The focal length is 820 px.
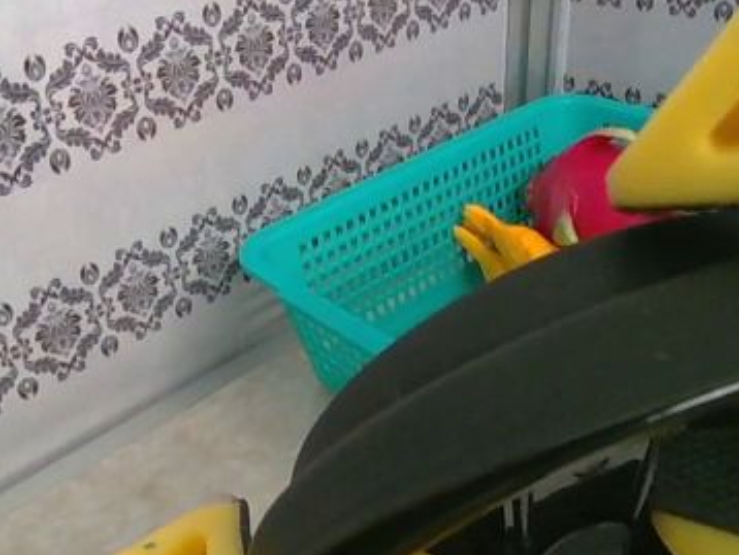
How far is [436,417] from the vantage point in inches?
2.68

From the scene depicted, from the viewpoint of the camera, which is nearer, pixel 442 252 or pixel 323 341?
pixel 323 341

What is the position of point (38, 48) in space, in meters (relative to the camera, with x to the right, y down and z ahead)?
(-0.179, -0.124, 0.421)

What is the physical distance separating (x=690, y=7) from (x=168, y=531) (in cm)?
64.1

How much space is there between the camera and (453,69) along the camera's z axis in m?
0.676

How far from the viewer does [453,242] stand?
2.042 feet

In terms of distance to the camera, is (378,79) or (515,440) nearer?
(515,440)

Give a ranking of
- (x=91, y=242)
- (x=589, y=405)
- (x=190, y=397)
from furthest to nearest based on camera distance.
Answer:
(x=190, y=397) > (x=91, y=242) > (x=589, y=405)

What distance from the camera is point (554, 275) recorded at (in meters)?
0.086

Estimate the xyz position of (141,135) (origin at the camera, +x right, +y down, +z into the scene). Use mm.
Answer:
(-140, -87, 487)

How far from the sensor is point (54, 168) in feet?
1.482

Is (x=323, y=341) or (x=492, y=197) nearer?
(x=323, y=341)

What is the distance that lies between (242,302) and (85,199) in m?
0.160

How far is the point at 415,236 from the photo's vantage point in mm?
596

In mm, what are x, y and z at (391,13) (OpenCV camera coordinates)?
(15, -195, 603)

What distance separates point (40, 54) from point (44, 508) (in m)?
0.261

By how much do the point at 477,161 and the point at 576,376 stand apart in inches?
22.53

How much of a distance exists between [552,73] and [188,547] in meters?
0.691

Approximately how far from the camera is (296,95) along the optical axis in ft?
1.858

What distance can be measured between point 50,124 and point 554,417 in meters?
0.437

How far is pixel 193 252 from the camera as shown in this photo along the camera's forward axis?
547mm

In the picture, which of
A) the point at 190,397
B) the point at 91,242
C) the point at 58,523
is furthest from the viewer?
the point at 190,397

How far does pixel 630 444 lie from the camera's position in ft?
0.201
